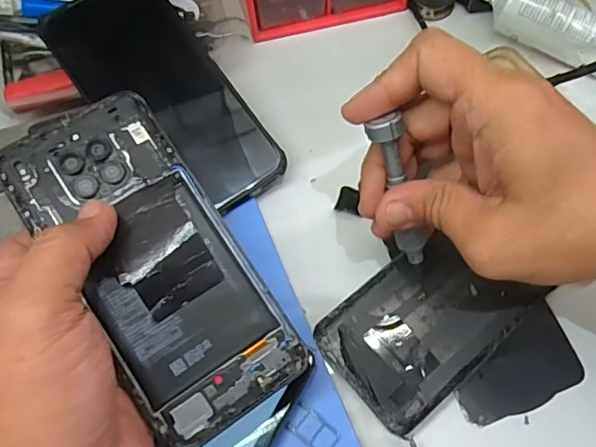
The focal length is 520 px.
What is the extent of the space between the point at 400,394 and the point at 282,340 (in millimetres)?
75

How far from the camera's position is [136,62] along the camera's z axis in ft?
1.10

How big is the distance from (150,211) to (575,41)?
308 mm

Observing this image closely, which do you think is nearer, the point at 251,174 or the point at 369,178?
the point at 369,178

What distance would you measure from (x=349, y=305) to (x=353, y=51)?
0.20 metres

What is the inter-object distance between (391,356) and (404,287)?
0.130 ft

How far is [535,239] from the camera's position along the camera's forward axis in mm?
197

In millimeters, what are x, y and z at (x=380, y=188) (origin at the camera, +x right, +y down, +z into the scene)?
(41, -17, 252)

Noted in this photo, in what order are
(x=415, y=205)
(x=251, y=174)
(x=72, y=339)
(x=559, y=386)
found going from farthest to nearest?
1. (x=251, y=174)
2. (x=559, y=386)
3. (x=415, y=205)
4. (x=72, y=339)

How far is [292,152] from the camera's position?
1.162 feet

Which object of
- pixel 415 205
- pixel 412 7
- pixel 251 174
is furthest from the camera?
pixel 412 7

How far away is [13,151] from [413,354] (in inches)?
8.64

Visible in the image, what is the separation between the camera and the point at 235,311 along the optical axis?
0.25m

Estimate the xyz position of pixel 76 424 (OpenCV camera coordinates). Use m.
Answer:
(-0.072, 0.067, 0.183)

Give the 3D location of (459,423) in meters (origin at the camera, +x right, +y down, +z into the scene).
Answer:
(0.085, 0.105, 0.270)

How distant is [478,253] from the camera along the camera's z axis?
20.7 cm

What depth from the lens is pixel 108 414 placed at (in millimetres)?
192

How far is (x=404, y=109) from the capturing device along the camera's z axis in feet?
0.77

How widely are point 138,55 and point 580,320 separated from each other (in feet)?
1.02

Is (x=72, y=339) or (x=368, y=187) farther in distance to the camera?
(x=368, y=187)

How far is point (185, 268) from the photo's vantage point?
0.804 feet

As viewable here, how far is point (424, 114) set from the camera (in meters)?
0.23

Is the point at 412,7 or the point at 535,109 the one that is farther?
the point at 412,7
